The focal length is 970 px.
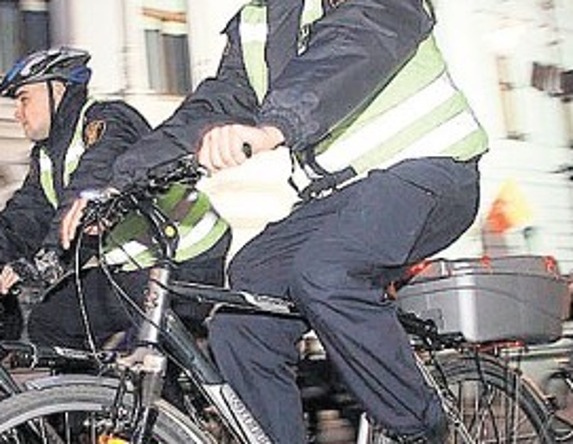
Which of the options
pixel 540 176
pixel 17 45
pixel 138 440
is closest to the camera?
pixel 138 440

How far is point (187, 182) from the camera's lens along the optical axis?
2.52 metres

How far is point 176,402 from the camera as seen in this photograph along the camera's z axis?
9.21 ft

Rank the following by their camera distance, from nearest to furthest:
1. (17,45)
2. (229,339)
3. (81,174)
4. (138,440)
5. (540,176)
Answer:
(138,440) → (229,339) → (81,174) → (17,45) → (540,176)

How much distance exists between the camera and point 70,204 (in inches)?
102

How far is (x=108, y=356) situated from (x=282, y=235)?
699 mm

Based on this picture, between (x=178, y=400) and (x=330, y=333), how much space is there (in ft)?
1.71

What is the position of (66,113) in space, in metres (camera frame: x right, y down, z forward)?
(-0.96, -0.48, 4.18)

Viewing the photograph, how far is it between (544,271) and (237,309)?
111 cm

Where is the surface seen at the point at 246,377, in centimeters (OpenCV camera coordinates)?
(-12, 44, 279)

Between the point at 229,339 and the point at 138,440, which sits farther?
the point at 229,339

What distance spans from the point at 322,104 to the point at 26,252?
2.09 m

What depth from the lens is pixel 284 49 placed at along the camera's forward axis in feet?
9.72

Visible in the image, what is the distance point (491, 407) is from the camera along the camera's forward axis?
329 cm

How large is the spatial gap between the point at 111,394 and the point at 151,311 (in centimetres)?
26

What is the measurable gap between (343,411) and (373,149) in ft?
22.8

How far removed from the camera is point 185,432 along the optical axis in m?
2.43

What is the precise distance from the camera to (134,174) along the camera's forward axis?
2.44 metres

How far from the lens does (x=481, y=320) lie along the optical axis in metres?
3.11

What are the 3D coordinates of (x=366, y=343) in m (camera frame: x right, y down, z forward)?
(0.21, 0.33, 2.67)

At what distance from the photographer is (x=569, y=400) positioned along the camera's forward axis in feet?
37.5

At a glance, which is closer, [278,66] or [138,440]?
[138,440]

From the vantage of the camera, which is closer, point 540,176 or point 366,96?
point 366,96
